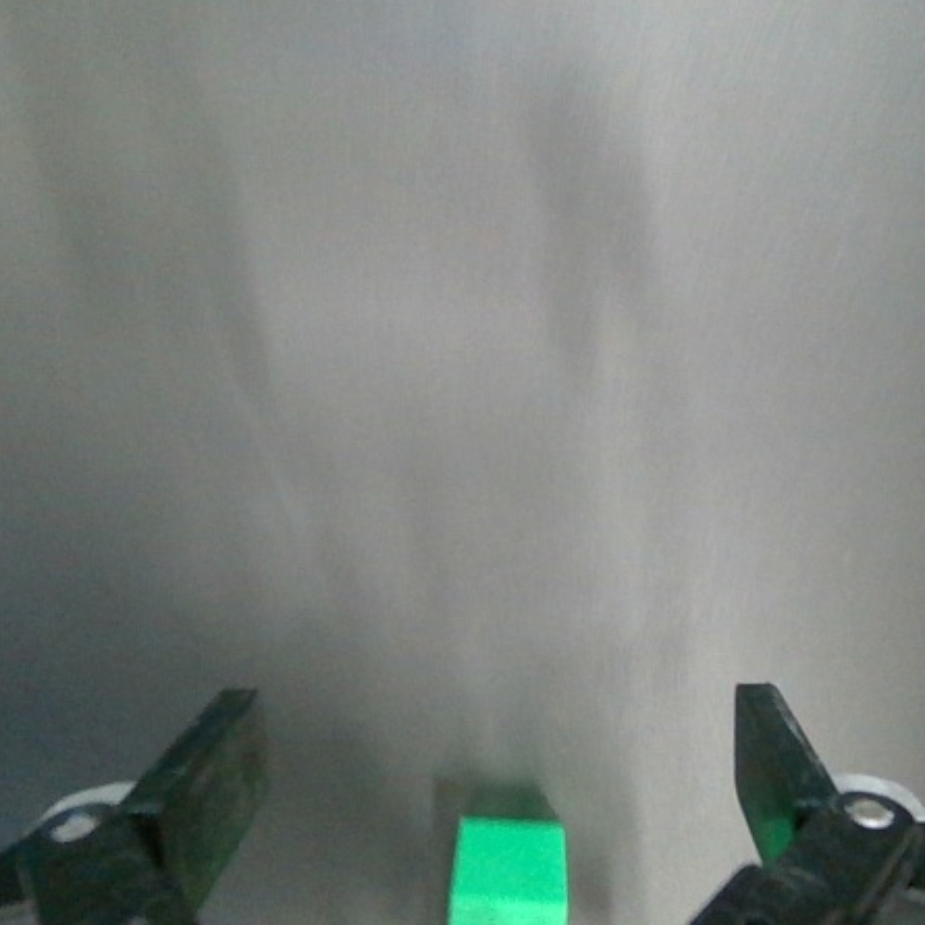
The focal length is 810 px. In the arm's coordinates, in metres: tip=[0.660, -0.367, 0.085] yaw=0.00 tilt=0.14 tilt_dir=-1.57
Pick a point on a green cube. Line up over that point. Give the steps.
Green cube: pixel (512, 882)
Spot straight below the gripper: (519, 571)
Offset right in the image ≈ -0.004 m
Offset up in the image ≈ -0.096 m
Image right, in the arm's axes = (cos(yaw), sin(yaw)) = (cos(0.00), sin(0.00)) = (1.000, 0.000)
Image up, in the arm's axes = (-sin(yaw), cos(yaw)) = (0.000, 1.000)
Move = offset right × image right + offset up × image up = -0.004 × (1.000, 0.000) + (-0.096) × (0.000, 1.000) = (-0.004, -0.096) m
New position = tip + move = (0.660, -0.367) + (-0.004, -0.096) = (0.656, -0.463) m
Distance to move = √((-0.004)² + (-0.096)²) = 0.096 m
Lined up to begin with (within 0.02 m)? 0.096 ≥ 0.02, so no
